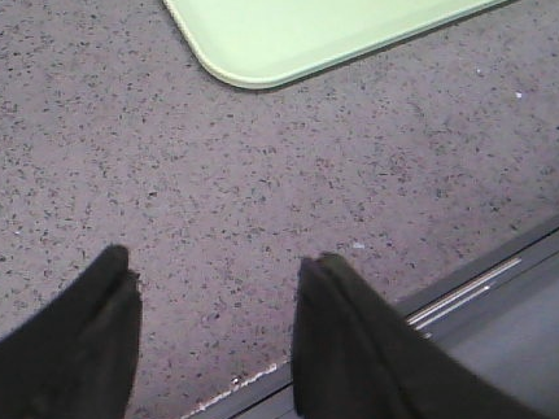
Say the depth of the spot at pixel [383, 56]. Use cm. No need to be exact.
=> 36
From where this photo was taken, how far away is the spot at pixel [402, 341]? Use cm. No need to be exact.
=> 9
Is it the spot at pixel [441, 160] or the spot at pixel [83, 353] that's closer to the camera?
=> spot at pixel [83, 353]
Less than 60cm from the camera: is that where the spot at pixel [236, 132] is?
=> Yes.
